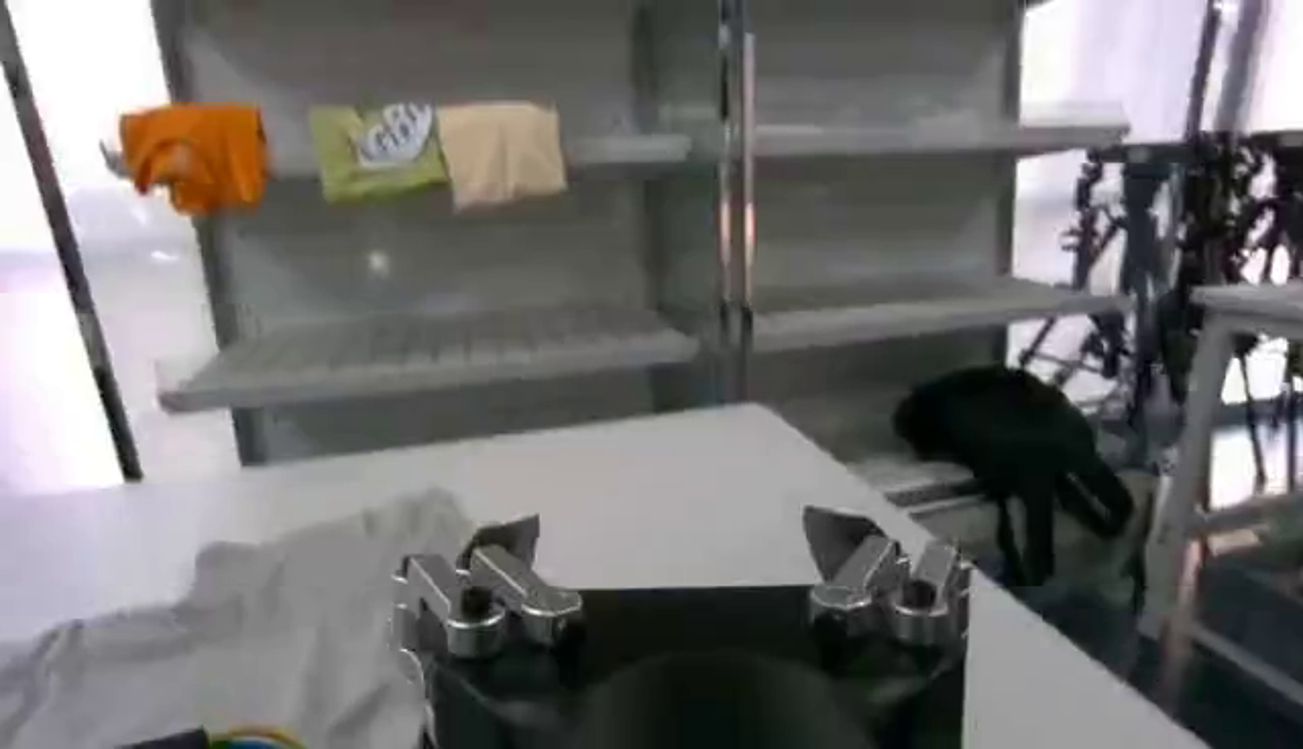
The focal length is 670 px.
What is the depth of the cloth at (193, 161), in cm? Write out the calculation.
True size: about 15.7 cm
Edges: (193, 104), (193, 214)
Size in the image = 214 - 104 = 110 px
Distance = focal length * true size / size in the image = 670 * 15.7 / 110 = 95.6 cm
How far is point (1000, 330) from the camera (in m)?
1.880
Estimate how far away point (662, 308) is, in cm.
154.5
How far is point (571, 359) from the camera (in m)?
1.188
